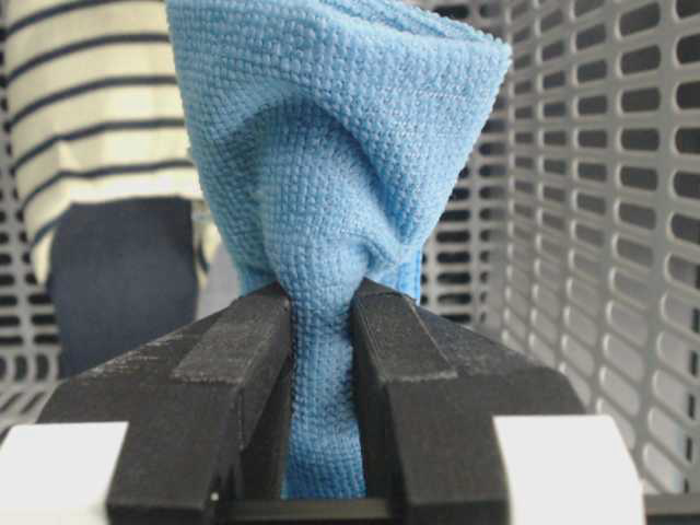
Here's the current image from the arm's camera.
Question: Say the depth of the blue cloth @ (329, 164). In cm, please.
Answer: 12.8 cm

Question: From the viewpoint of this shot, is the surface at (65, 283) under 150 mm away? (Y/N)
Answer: N

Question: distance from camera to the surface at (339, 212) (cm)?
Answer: 13.1 cm

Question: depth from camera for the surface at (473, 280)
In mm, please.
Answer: 455 mm

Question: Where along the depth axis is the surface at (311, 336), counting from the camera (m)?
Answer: 0.139 m

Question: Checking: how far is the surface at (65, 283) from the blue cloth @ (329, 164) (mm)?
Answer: 286 mm

